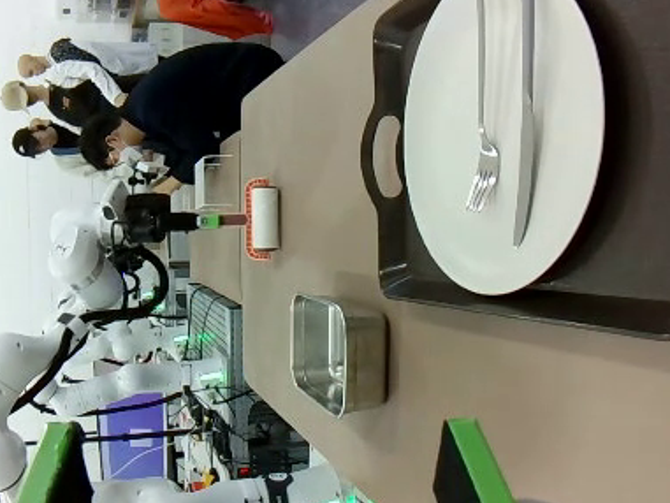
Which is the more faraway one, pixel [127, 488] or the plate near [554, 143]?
pixel [127, 488]
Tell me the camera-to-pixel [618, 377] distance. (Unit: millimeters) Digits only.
388
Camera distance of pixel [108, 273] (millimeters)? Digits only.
1149
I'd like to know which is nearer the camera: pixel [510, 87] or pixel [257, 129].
pixel [510, 87]
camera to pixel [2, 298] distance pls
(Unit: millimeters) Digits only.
3887
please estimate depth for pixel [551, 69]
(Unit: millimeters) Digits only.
418
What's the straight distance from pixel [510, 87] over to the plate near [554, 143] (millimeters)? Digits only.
71
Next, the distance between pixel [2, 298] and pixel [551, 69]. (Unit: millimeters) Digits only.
4236
